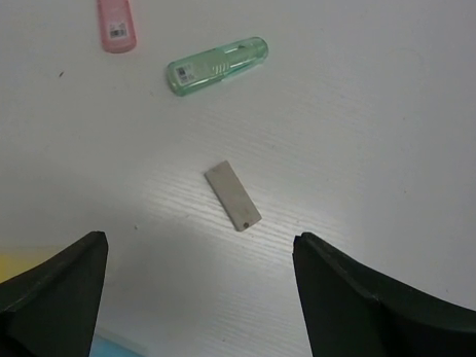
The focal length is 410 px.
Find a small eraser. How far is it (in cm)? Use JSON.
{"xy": [225, 184], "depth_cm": 31.8}
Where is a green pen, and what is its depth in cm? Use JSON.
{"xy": [191, 73], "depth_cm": 32.0}
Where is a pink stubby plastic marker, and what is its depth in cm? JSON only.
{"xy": [115, 18], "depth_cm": 31.9}
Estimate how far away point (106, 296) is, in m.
0.307
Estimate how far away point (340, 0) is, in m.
0.343
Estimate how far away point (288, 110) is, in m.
0.330
